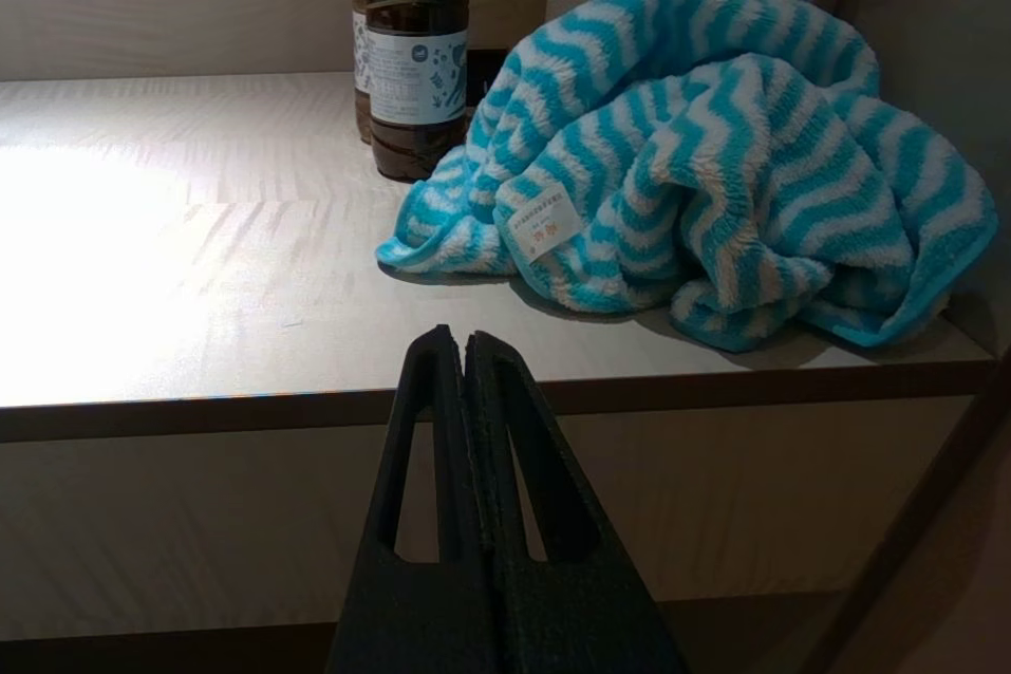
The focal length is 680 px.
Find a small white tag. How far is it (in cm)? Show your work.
Location: (546, 227)
Endpoints: (515, 240), (572, 205)
Size in the image = √((572 - 515)² + (240 - 205)²) = 67 px
True size ≈ 3.0 cm
Distance from the camera = focal length · true size / size in the image = 680 · 3.0 / 67 = 30.4 cm
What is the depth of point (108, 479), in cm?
30.6
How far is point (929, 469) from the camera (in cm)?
33.8
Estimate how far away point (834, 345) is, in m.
0.309
